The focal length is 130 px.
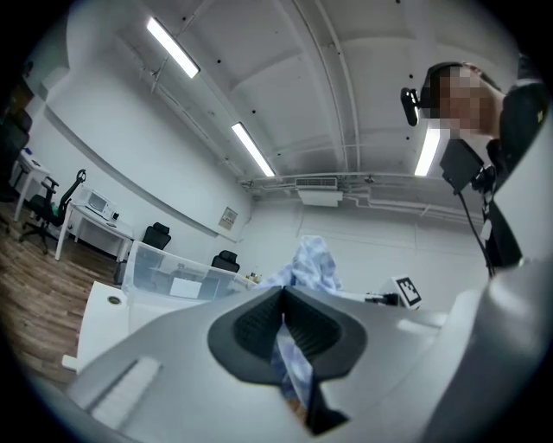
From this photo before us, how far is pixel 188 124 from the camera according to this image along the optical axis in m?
2.10

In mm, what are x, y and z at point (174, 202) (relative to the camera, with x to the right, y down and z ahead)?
(-2235, -382, 2308)

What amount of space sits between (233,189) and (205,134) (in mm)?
1649

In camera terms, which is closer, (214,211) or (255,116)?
(255,116)

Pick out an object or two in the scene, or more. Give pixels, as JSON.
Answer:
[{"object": "cloth", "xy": [290, 363]}]

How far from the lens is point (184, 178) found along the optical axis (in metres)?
2.42

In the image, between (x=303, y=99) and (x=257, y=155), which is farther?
(x=257, y=155)

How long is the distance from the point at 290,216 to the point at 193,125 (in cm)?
317.1

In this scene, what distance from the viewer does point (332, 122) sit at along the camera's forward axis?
1708 millimetres

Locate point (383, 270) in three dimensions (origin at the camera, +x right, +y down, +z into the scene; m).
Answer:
(1.993, 0.972, 2.041)

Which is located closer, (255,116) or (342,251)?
(255,116)

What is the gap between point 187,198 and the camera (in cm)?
253.3

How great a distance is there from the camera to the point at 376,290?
1948 millimetres

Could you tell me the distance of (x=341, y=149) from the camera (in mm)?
2137

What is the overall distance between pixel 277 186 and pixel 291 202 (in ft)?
2.06

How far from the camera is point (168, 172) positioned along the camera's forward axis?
2.12 m

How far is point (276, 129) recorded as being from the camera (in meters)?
2.24

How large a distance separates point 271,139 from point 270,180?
1.18 metres
